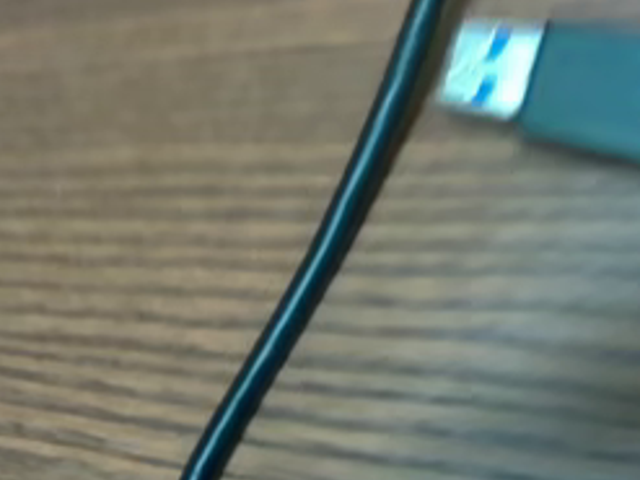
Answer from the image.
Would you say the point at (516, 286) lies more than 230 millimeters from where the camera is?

Nope

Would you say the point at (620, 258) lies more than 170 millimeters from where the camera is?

Nope

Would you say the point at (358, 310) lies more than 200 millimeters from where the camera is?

Nope

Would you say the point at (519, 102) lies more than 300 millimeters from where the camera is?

Nope

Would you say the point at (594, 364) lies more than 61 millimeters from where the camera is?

Yep

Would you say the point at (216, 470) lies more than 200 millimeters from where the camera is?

Nope

